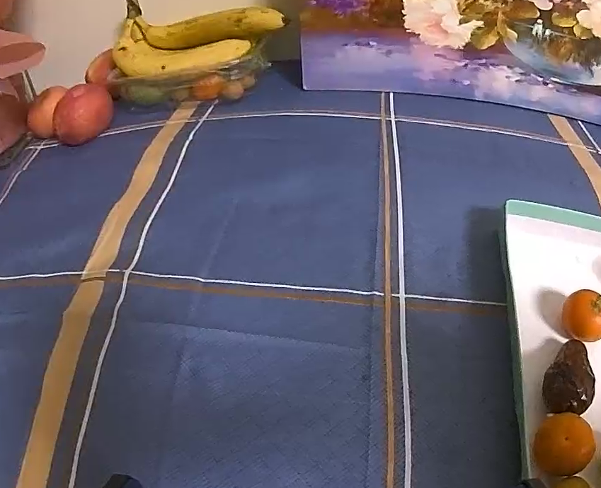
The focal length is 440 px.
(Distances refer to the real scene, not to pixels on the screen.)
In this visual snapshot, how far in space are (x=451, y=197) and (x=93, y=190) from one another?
12.80 inches

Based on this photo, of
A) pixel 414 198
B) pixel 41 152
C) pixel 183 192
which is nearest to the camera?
pixel 414 198

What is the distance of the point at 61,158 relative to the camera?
0.452m

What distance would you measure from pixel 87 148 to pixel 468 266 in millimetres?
419

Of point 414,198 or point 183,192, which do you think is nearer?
point 414,198

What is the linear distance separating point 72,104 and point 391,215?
37.6 centimetres

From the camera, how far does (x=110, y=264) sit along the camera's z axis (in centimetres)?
31.8

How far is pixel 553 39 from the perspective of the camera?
39.6 cm

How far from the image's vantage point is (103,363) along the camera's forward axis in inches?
10.16

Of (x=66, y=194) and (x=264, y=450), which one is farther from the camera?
(x=66, y=194)

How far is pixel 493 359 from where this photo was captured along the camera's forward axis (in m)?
0.240

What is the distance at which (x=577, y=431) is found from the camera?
17.5 centimetres

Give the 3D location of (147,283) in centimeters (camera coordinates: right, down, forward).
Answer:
(-11.1, 2.5, 30.1)

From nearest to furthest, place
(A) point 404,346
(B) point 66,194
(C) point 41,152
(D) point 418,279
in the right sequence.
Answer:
(A) point 404,346 < (D) point 418,279 < (B) point 66,194 < (C) point 41,152

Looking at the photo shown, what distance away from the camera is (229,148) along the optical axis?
1.334 feet

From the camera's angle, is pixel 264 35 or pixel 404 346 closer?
pixel 404 346

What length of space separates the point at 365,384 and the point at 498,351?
87 mm

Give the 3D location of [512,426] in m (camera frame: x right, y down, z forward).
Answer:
(0.122, 0.098, 0.210)

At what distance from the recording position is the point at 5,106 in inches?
17.04

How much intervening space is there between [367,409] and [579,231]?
222 mm

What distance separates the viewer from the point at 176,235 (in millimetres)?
332

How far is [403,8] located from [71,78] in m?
0.454

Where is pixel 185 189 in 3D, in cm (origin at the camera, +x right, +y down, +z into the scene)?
(-10.0, -5.1, 37.1)
